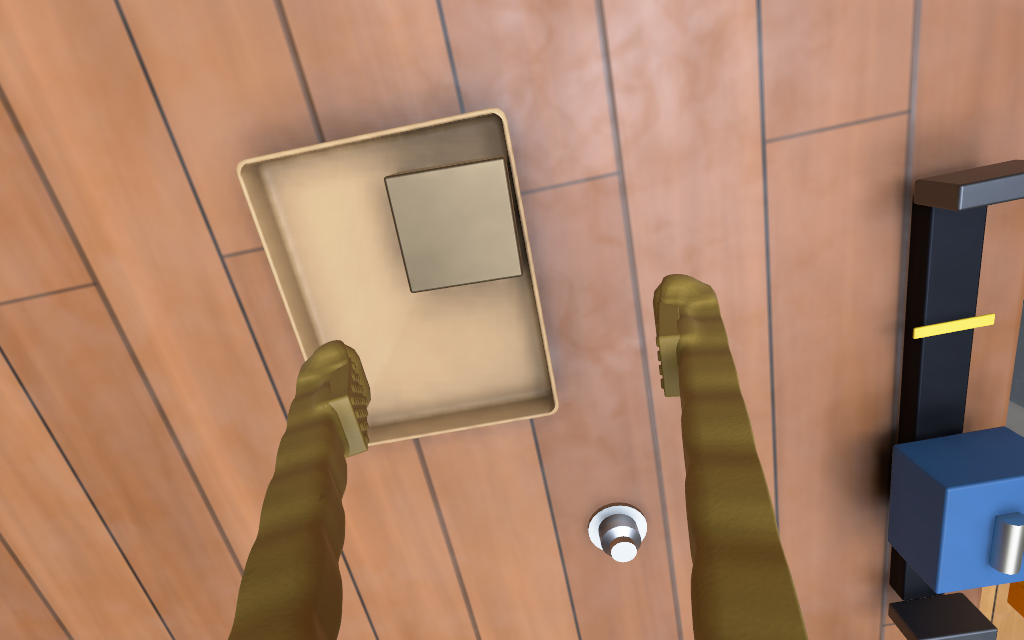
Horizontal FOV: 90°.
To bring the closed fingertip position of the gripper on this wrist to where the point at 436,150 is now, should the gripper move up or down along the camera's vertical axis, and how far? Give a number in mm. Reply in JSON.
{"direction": "up", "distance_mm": 112}

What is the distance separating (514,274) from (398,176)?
8.7 centimetres

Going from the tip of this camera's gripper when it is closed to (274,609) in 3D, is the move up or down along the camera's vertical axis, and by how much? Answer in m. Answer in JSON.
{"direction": "down", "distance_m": 0.036}

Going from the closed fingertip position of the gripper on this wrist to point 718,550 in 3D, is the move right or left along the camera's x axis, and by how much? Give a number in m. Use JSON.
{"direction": "right", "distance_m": 0.030}

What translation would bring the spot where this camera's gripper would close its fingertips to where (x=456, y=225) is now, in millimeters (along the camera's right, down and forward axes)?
(-31, -62, 126)

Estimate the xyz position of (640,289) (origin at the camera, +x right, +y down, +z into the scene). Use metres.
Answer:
(0.089, -0.021, 0.355)

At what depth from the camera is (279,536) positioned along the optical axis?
9.1cm

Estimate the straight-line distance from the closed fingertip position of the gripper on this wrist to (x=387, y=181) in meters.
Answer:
0.16

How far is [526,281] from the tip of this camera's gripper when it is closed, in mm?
177

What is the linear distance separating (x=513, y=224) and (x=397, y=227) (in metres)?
0.07

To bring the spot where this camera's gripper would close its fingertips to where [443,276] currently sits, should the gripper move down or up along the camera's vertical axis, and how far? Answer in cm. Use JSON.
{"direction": "up", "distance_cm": 3.3}

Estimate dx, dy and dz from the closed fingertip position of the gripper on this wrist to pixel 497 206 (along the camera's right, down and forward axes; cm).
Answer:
(-0.7, -7.2, 12.2)

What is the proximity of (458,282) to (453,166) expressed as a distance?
0.221 feet

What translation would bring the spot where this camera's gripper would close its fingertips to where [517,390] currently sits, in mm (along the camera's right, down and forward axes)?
(6, 44, 202)

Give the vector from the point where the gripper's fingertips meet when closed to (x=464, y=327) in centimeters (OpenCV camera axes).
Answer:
(-3.1, -0.2, 18.5)

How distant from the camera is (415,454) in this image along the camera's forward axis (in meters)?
0.40

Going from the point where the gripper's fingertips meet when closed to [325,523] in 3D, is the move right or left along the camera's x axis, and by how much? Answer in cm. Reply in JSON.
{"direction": "left", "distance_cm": 3.4}

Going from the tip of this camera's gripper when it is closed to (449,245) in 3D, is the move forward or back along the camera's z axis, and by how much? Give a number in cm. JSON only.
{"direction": "forward", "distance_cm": 13.0}

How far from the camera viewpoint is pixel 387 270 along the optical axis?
344 millimetres

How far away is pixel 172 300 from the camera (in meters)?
0.36
